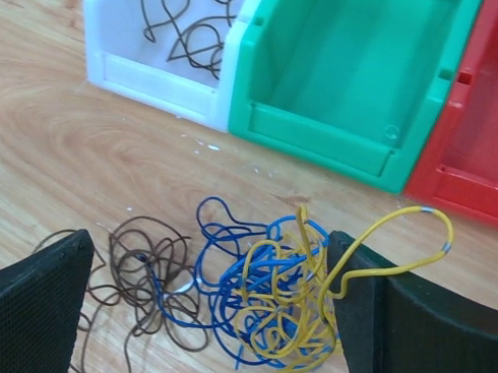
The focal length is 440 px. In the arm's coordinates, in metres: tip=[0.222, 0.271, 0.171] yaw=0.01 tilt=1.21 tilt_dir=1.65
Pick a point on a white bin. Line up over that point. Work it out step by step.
White bin: at (131, 68)
Going straight down, the gripper lands at: (259, 291)
Gap right in the picture ≈ -0.084 m
Gap up in the picture ≈ 0.154 m
Picture right, in the arm's axes = (cos(yaw), sin(yaw)) = (cos(0.01), sin(0.01)) = (1.000, 0.010)
Picture up, in the arm's axes = (-sin(yaw), cos(yaw)) = (-0.010, 1.000)
Move = gap right × picture right + gap up × picture up = -0.084 × (1.000, 0.010) + 0.154 × (-0.010, 1.000) = (-0.086, 0.153) m
Goal = tip + move = (0.222, 0.271) + (-0.086, 0.153) = (0.136, 0.424) m
Distance to move = √((-0.086)² + 0.153²) = 0.176 m
Lined up already (within 0.02 m)? 0.176 ≥ 0.02, so no
